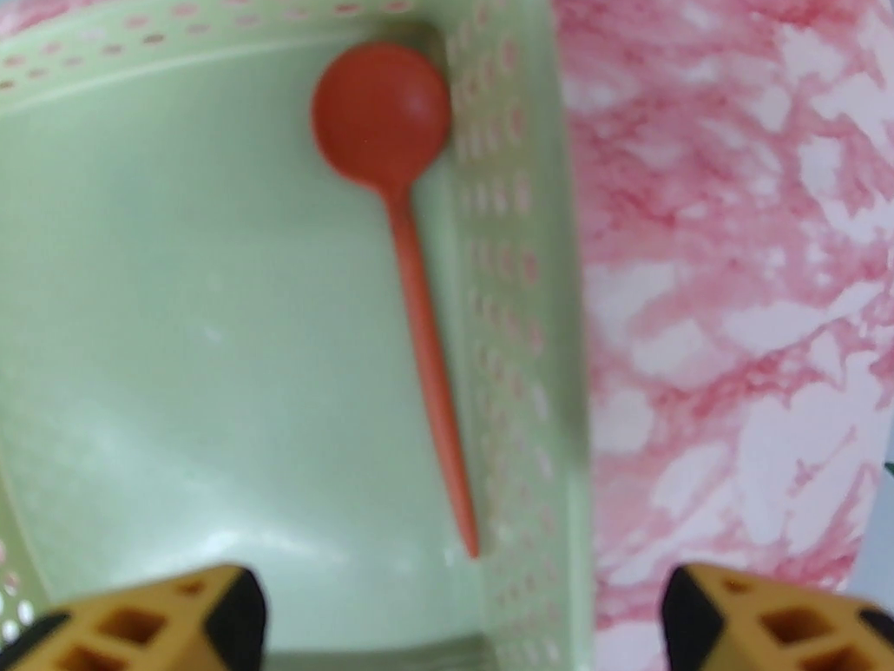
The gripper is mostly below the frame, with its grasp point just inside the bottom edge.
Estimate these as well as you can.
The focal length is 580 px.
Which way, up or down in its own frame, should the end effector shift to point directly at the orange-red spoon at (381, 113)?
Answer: up
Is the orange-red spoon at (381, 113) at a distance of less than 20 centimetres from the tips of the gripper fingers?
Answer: yes
